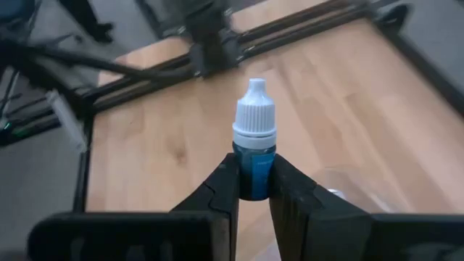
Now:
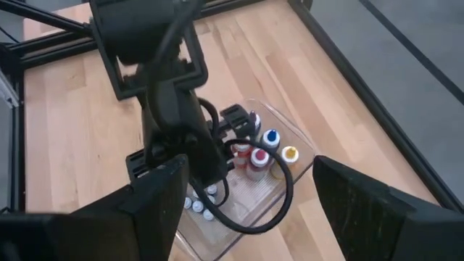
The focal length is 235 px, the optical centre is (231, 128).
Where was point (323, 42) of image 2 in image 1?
[430, 75]
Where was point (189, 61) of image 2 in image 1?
moved
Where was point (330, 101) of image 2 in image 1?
[448, 162]
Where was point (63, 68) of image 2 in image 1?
[126, 112]
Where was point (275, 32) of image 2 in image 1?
[356, 64]
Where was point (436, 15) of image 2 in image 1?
out of view
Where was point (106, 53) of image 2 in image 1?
moved
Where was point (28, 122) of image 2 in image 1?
[91, 169]
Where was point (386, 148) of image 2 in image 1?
out of view
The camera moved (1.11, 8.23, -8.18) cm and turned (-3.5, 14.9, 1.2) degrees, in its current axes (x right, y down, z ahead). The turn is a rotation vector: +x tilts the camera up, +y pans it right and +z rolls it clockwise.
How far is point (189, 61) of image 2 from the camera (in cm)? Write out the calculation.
Match in image 1: it moved, so can't triangulate
Depth by eye: about 20.6 cm
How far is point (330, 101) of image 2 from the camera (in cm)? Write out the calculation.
Match in image 1: (448, 162)
Lens distortion: small
With the camera's turn undone = (448, 162) rotated by (3.5, -14.9, -1.2) degrees = (355, 140)
Disparity in y = 140 - 101 = 39 px
Pixels from centre = 140 - 128 = 12 px
Depth = (focal length * move down - pixels from centre * move ahead) / disparity = (235 * 8.23 - 12 * (-8.18)) / 39 = (1934.05 - (-98.16)) / 39 = 2032.21 / 39 = 52.1 cm
